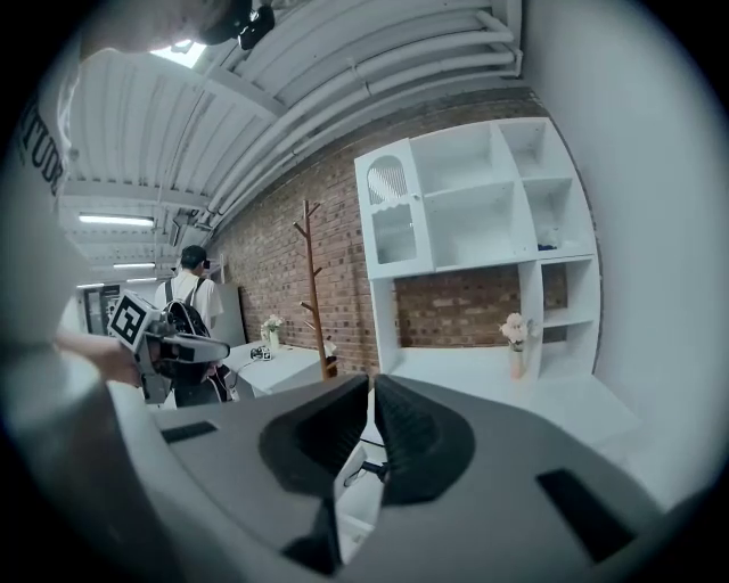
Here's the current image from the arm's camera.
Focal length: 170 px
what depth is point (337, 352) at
1337 millimetres
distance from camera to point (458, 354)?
848 millimetres
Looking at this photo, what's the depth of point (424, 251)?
667 millimetres
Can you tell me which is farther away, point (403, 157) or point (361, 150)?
point (361, 150)
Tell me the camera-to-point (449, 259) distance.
846 millimetres
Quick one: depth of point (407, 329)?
1064 millimetres
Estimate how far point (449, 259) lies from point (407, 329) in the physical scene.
497 millimetres
